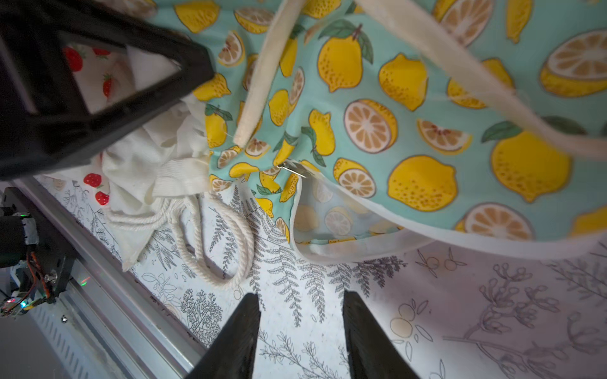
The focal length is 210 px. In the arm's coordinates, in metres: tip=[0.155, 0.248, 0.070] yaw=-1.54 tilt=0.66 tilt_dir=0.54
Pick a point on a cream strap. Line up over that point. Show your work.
Cream strap: pixel (409, 24)
Where the gripper would land: (331, 273)
Error right in the picture ≈ 0.047 m
Error up in the picture ≈ 0.109 m
Picture right, in the arm's axes = (cos(yaw), sin(yaw)) = (cos(-1.54), sin(-1.54)) = (0.031, -1.000)
Picture up, in the arm's axes = (-sin(yaw), cos(yaw)) = (1.000, 0.031)
Move = error right × picture right + error up × picture up = 0.047 × (0.031, -1.000) + 0.109 × (1.000, 0.031) = (0.110, -0.044) m
Goal = tip + move = (0.155, 0.248) + (0.110, -0.044) = (0.265, 0.204) m
Length of the move = √(0.110² + (-0.044)²) = 0.118 m
Lined up before the move (within 0.02 m)? 0.118 ≥ 0.02, so no
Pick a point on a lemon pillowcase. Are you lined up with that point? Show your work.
Lemon pillowcase: pixel (367, 115)
Where the gripper would land: (331, 273)
Error right in the picture ≈ 0.030 m
Error up in the picture ≈ 0.077 m
Picture right, in the arm's axes = (cos(yaw), sin(yaw)) = (cos(-1.54), sin(-1.54)) = (0.031, -1.000)
Picture up, in the arm's axes = (-sin(yaw), cos(yaw)) = (1.000, 0.031)
Move = error right × picture right + error up × picture up = 0.030 × (0.031, -1.000) + 0.077 × (1.000, 0.031) = (0.078, -0.028) m
Goal = tip + move = (0.155, 0.248) + (0.078, -0.028) = (0.233, 0.220) m
Length of the move = √(0.078² + (-0.028)²) = 0.083 m
Lined up (within 0.02 m)? 0.083 ≥ 0.02, so no
